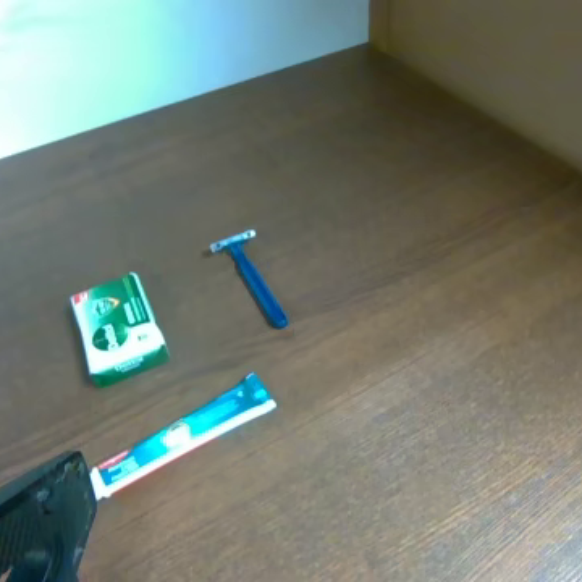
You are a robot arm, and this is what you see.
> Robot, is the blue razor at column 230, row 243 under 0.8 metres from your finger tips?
yep
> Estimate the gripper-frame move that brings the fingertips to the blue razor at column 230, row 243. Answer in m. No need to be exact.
left by 0.11, down by 0.10 and forward by 0.40
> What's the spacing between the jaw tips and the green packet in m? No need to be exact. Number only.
0.35
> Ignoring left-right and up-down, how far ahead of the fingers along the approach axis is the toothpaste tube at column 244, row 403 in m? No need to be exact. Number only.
0.24
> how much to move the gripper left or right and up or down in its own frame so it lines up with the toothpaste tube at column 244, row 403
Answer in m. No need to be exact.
left by 0.07 and down by 0.16
